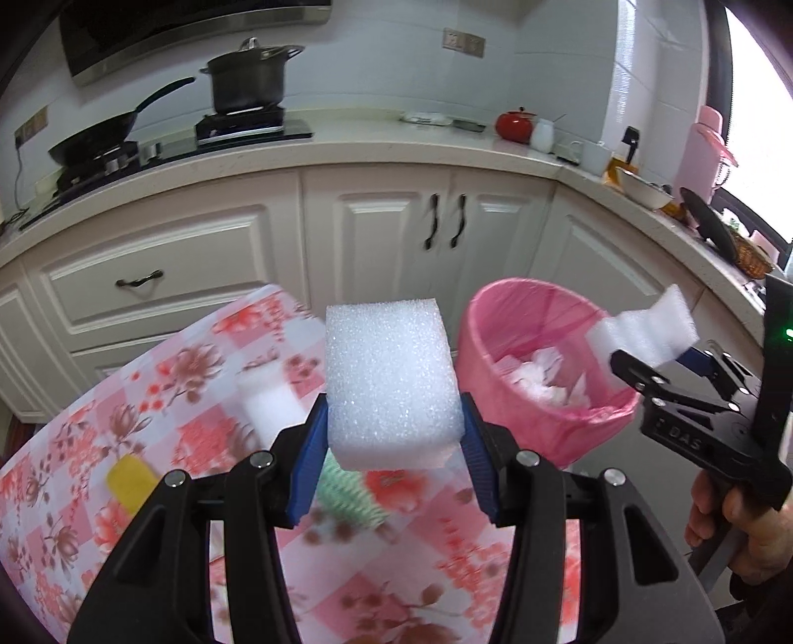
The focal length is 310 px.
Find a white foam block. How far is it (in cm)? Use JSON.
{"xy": [395, 412], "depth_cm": 10.5}
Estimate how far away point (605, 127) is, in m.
0.59
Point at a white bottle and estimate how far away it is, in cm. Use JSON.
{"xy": [540, 141], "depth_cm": 72.6}
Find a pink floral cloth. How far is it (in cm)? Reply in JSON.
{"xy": [172, 410], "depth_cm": 26.9}
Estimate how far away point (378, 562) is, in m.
0.19
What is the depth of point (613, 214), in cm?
49.2
